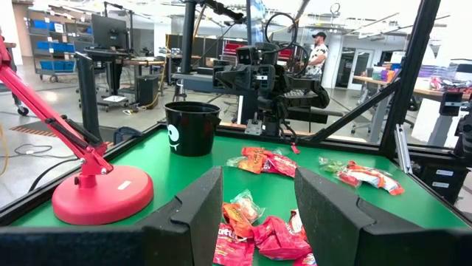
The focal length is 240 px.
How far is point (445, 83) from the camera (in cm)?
196.3
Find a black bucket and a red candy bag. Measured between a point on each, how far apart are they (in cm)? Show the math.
Black bucket: at (194, 120), depth: about 56.1 cm
Red candy bag: at (234, 250), depth: about 30.9 cm
Gap in the image plane: about 20.8 cm
Depth gap = 56.1 - 30.9 = 25.2 cm
Straight-line distance = sqrt(gap in the image plane^2 + depth gap^2) = sqrt(20.8^2 + 25.2^2) = 32.7 cm
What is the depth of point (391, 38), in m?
4.490
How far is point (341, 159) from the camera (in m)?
0.673
